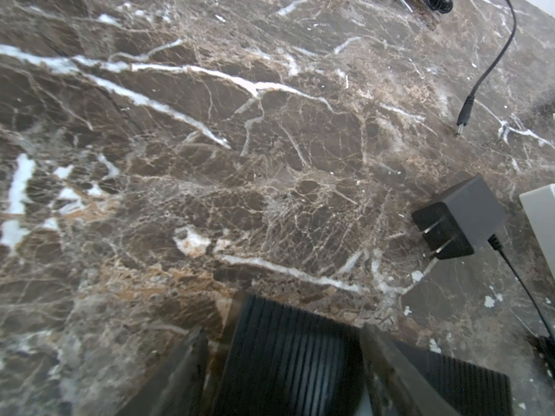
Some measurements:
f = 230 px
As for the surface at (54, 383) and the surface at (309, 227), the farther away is the surface at (309, 227).
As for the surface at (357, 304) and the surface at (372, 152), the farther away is the surface at (372, 152).
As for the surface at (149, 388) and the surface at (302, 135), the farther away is the surface at (302, 135).
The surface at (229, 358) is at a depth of 8.0 centimetres.
